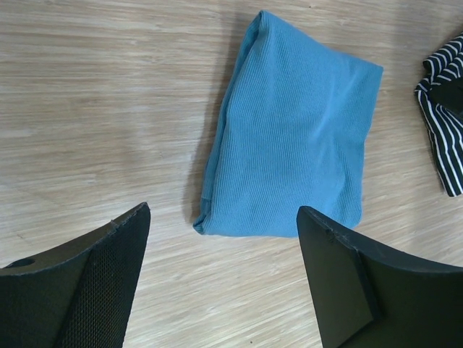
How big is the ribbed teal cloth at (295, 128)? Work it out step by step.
True size ≈ 16.5 cm
Edge pixels: (274, 235), (314, 41)
Apparent size = √((314 - 274)² + (235 - 41)²) = 198 px
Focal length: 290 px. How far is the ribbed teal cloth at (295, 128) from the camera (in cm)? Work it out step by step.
Distance from the camera = focal length × true size / apparent size = 290 × 16.5 / 198 = 24.2 cm
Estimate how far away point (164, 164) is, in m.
0.23
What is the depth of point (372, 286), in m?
0.07
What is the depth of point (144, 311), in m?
0.24
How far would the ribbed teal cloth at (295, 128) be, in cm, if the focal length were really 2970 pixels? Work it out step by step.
Distance from the camera = focal length × true size / apparent size = 2970 × 16.5 / 198 = 247.5 cm
